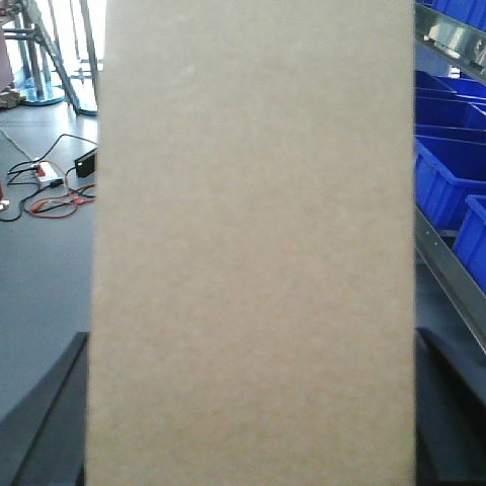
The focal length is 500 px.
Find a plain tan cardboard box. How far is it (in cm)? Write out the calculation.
Pixel: (251, 203)
Opposite edges: (94, 243), (413, 243)
Apparent span = 413 - 94 = 319 px
Actual span ≈ 5.0 cm
Distance from the camera = focal length * actual span / apparent span = 500 * 5.0 / 319 = 7.8 cm
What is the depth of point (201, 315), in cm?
7.7
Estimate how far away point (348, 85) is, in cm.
8.2
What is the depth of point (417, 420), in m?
0.084
